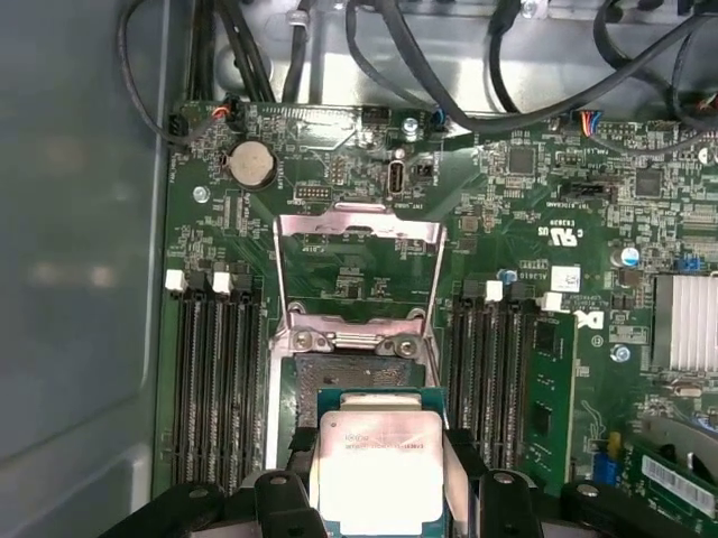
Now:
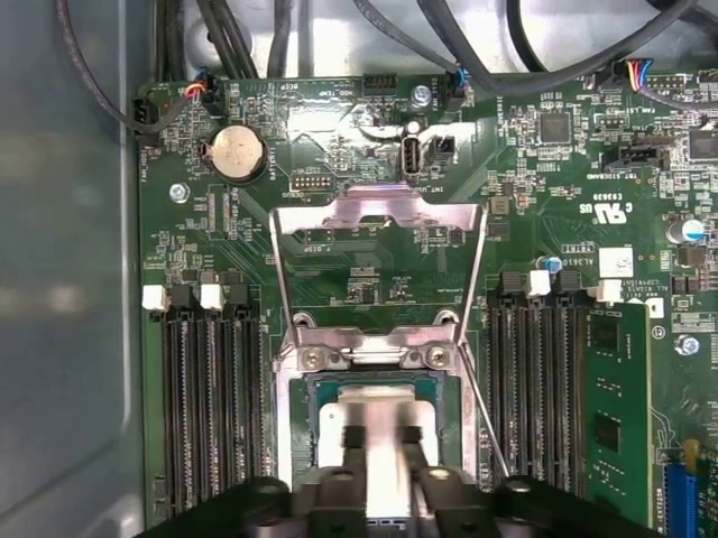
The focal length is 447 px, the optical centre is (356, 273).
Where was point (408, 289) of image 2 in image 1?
[387, 289]
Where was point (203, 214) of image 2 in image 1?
[220, 213]
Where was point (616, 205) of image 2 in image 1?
[569, 230]
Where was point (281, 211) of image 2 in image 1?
[282, 217]
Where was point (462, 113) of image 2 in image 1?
[444, 143]
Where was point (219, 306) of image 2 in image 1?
[227, 291]
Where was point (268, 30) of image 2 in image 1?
[286, 59]
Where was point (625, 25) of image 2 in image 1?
[591, 76]
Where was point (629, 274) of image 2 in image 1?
[576, 289]
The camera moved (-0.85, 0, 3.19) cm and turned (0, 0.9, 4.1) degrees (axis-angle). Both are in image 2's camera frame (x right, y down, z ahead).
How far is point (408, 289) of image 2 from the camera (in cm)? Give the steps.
Same point in image 1: (387, 289)
Lens distortion: small
Without the rotation = (387, 289) rotated by (0, -0.9, -4.1) degrees = (381, 287)
Shift in x = 381 - 408 = -27 px
Pixels from centre = 381 - 356 = 25 px
Depth = (focal length * move right - pixels from centre * move ahead) / shift = (447 * (-0.85) - 25 * 3.19) / (-27) = (-379.95 - 79.75) / (-27) = -459.7 / (-27) = 17.0 cm
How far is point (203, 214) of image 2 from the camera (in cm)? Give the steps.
Same point in image 1: (220, 213)
Lens distortion: small
Without the rotation = (220, 213) rotated by (0, -0.9, -4.1) degrees = (208, 223)
Shift in y = 223 - 214 = 9 px, too small to triangulate
Depth by eye ≈ 17.2 cm
